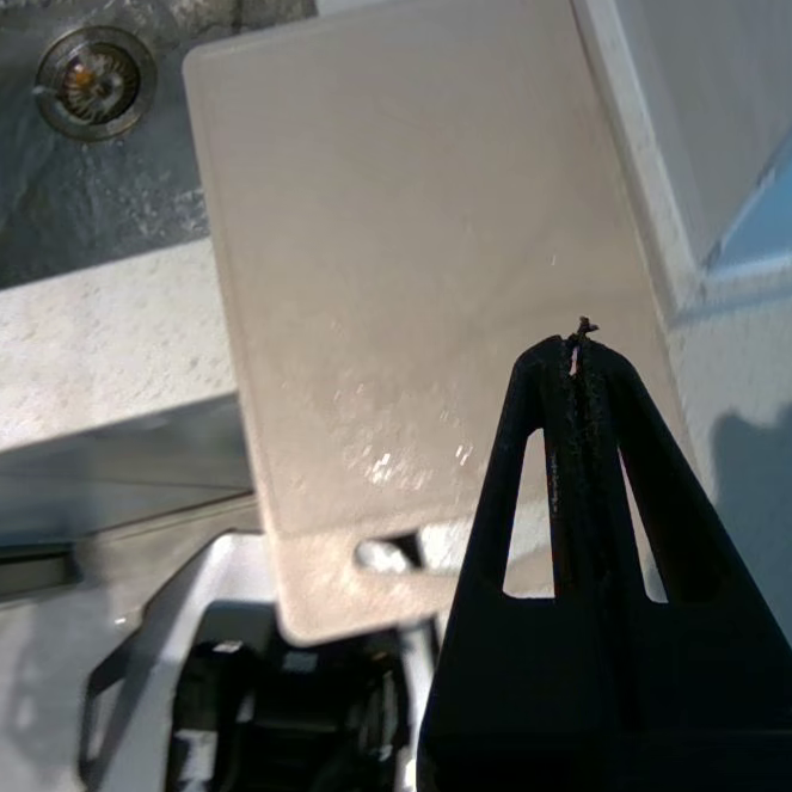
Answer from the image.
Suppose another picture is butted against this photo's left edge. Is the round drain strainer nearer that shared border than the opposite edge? yes
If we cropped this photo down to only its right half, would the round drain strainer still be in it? no
